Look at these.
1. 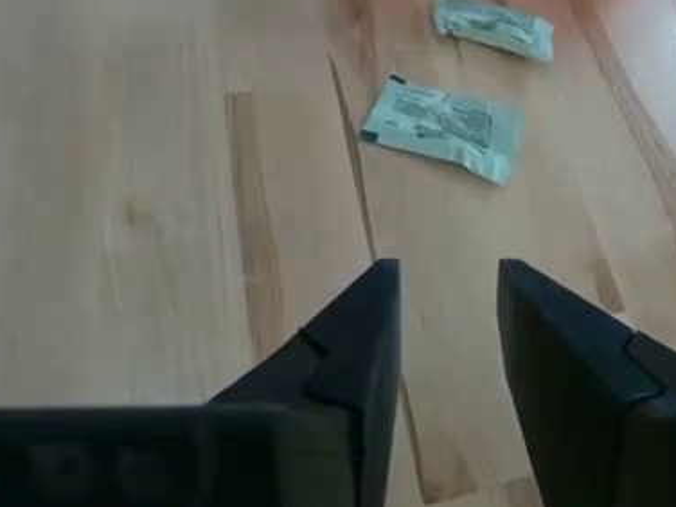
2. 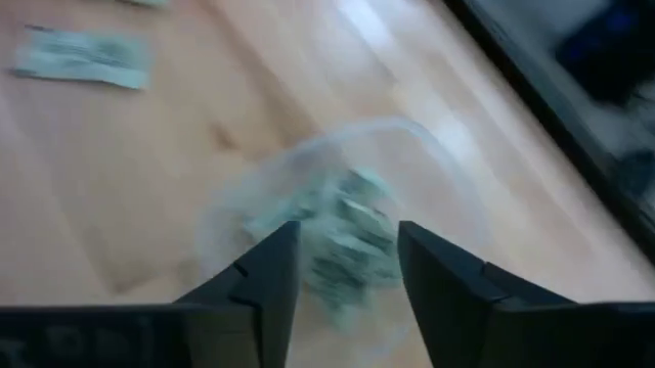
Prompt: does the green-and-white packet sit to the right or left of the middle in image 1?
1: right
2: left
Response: 1

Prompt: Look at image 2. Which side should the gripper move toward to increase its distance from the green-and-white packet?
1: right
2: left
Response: 1

